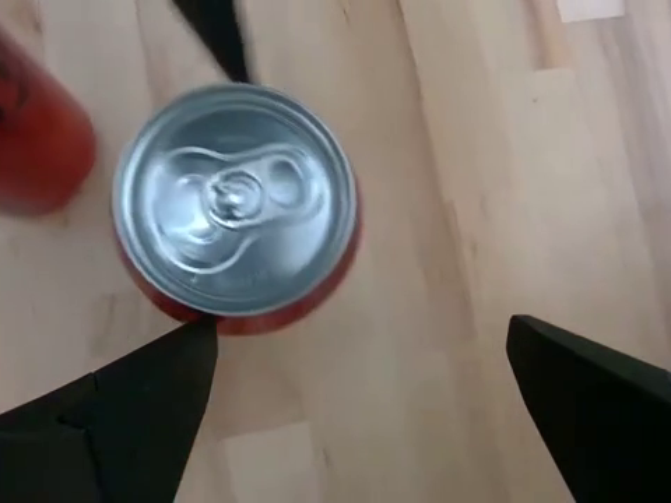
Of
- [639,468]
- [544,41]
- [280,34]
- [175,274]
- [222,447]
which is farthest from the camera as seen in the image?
[544,41]

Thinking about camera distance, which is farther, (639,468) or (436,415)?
(436,415)

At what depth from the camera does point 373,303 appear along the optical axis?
0.228m

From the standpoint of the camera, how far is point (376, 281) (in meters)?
0.230

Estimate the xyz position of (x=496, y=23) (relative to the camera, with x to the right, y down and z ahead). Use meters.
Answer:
(0.091, -0.128, 0.256)

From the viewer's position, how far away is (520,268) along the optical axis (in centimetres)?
24.3

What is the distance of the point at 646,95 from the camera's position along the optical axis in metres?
0.267

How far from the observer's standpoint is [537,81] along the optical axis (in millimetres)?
256

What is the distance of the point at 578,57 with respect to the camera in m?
0.262

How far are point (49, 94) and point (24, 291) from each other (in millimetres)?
90

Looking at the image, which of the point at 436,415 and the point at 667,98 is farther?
the point at 667,98

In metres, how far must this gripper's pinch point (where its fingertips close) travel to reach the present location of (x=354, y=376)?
0.121

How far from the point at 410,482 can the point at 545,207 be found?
0.160 metres

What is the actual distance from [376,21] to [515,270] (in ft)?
0.501

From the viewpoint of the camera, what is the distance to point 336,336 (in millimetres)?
224

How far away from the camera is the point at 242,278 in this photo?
0.104 m

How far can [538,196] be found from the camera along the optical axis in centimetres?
24.9

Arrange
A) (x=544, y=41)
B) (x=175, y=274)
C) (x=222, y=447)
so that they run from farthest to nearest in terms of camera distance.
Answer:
(x=544, y=41), (x=222, y=447), (x=175, y=274)

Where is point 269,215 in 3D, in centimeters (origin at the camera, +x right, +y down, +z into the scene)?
(-1.6, -0.8, 10.7)

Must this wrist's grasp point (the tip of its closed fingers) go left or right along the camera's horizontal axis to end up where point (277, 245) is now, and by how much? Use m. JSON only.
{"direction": "left", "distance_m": 0.021}

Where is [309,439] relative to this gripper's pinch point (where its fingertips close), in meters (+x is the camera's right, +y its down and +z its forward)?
(-0.020, 0.071, 0.107)

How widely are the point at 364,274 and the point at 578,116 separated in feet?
0.504

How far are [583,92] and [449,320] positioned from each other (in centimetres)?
15.3

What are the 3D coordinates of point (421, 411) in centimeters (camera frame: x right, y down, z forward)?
(4.3, 8.0, 22.6)

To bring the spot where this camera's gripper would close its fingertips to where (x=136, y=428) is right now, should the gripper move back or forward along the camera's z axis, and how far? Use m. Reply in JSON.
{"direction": "back", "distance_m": 0.040}

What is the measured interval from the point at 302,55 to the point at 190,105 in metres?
0.146
